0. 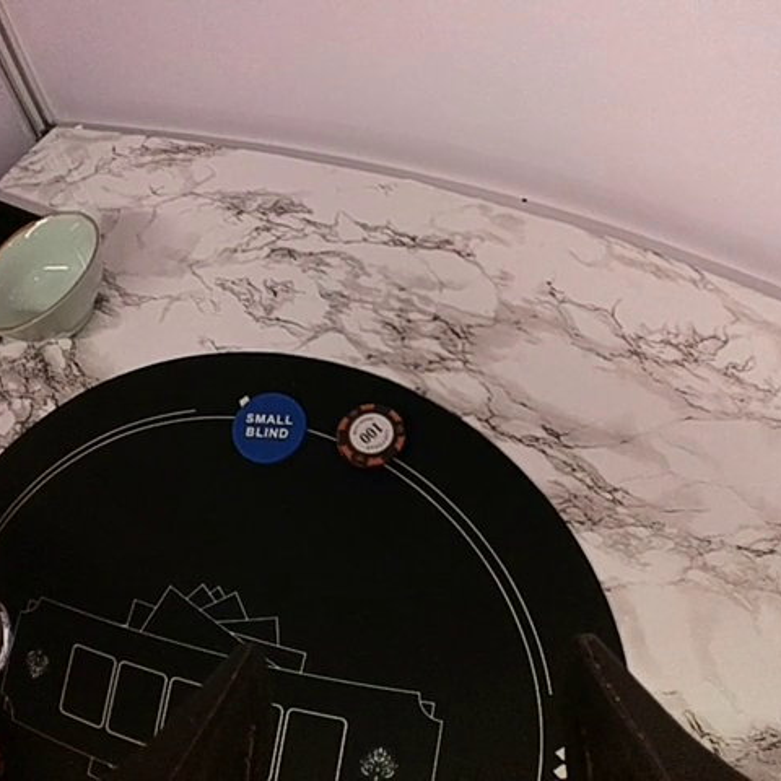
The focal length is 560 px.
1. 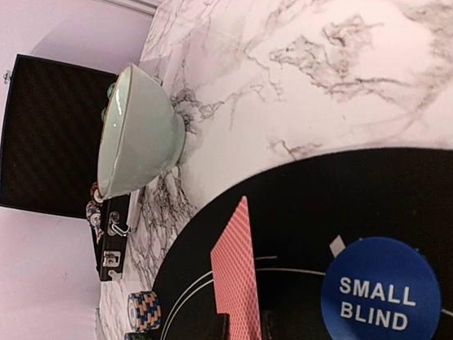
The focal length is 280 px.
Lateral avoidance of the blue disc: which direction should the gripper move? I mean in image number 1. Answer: left
